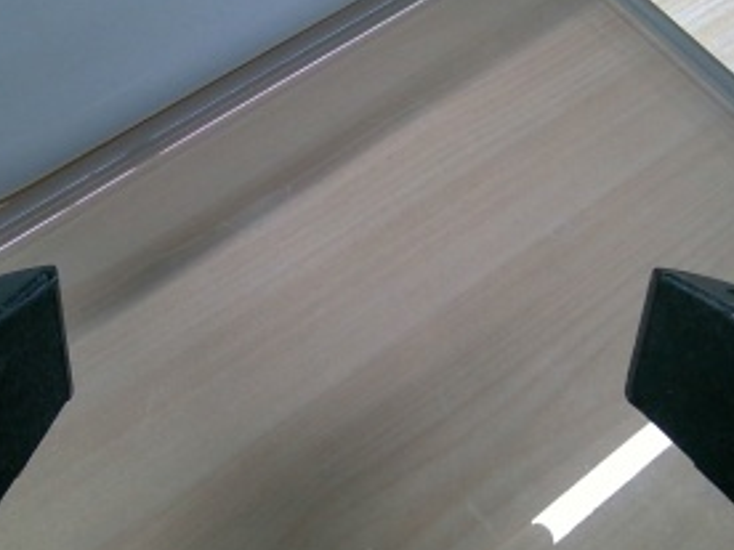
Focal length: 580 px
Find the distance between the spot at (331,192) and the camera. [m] roughly 0.162 metres
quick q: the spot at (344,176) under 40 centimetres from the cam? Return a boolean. true
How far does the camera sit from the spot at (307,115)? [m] roughly 0.170 metres
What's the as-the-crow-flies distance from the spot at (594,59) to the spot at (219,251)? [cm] roughly 13.3 centimetres
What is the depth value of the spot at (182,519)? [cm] roughly 12.7 centimetres
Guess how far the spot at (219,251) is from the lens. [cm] roughly 15.2 centimetres
